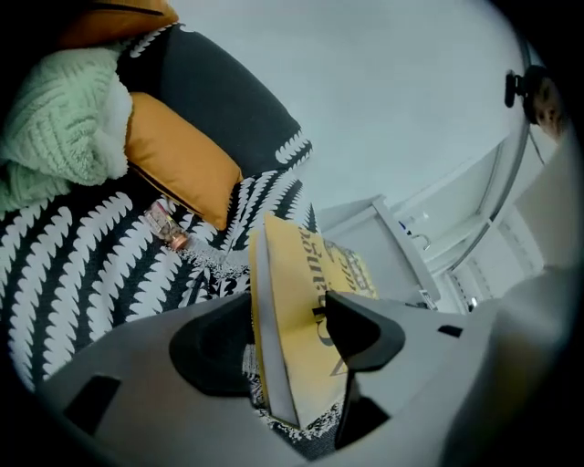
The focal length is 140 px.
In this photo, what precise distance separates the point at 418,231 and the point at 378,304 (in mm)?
1110

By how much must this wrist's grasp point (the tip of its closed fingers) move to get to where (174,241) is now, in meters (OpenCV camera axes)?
(-0.195, -0.036, 0.071)

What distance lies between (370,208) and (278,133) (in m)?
0.537

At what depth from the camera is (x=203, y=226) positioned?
0.788ft

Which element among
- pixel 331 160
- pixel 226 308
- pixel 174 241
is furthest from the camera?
pixel 331 160

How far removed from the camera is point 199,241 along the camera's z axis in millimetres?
224

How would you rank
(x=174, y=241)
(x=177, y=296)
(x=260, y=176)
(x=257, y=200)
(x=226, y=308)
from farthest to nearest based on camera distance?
(x=260, y=176)
(x=257, y=200)
(x=174, y=241)
(x=177, y=296)
(x=226, y=308)

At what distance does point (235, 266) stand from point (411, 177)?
2.643 feet

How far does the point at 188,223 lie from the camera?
0.223m

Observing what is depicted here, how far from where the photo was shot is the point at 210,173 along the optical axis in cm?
22.7

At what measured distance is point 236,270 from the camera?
19.7cm

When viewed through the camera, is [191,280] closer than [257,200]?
Yes

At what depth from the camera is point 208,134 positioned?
250 millimetres

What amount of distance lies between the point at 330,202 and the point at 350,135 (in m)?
0.289

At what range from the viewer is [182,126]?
186mm

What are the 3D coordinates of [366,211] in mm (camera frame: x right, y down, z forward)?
(368, -95, 627)

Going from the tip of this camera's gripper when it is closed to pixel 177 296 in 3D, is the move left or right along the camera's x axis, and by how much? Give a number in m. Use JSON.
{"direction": "left", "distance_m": 0.174}

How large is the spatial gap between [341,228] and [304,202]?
0.451m

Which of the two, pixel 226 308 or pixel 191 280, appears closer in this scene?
pixel 226 308

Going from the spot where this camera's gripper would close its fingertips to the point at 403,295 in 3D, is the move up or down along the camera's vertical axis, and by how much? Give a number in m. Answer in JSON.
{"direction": "down", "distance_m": 0.174}

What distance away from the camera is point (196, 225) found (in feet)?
0.760

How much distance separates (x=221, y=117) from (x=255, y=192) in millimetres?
202

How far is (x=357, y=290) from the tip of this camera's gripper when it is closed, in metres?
0.105

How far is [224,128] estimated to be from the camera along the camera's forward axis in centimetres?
26.0

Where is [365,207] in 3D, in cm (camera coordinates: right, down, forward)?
(37.4, -11.6, 64.3)

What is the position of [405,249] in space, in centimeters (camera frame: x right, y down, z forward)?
(44.1, 7.4, 44.1)

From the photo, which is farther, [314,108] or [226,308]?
[314,108]
